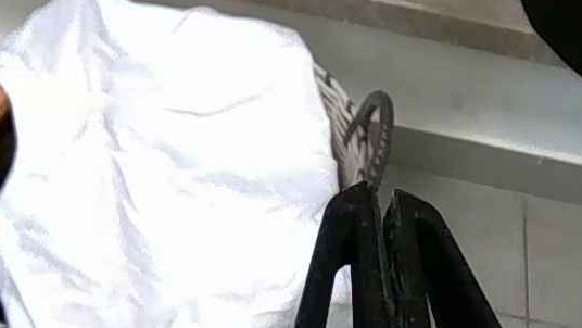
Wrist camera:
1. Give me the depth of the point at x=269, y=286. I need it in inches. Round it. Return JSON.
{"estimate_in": 19}
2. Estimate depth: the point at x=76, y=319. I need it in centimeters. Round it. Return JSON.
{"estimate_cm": 45}
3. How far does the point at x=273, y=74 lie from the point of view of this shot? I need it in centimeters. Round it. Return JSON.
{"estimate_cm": 65}
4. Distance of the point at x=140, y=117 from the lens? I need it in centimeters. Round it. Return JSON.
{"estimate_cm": 60}
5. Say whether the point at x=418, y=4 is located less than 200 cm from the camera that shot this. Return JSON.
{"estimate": true}
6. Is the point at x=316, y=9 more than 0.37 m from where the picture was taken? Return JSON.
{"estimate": true}
